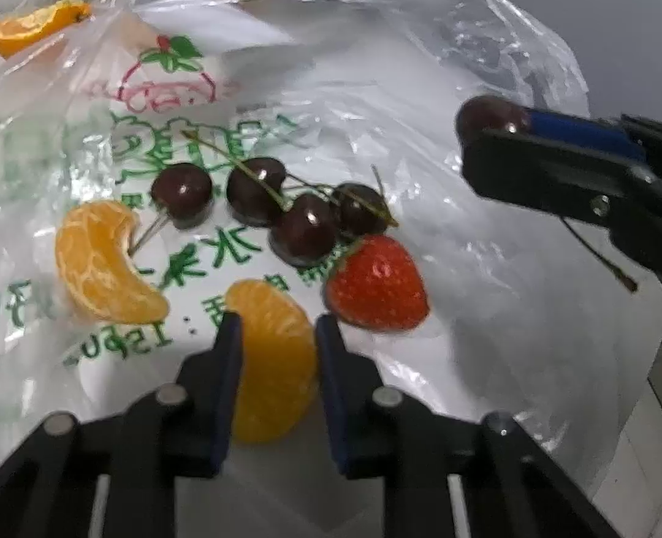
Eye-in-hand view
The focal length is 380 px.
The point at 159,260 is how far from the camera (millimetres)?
The point at 159,260 sits about 140 mm away.

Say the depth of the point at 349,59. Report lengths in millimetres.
The camera is 170 mm from the point at 349,59.

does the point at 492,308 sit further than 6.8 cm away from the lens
Yep

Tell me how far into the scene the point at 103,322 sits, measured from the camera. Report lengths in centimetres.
Close to 11.6 cm.

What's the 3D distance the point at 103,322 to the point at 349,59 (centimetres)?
Close to 16.5 cm.

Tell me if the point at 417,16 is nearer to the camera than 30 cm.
Yep

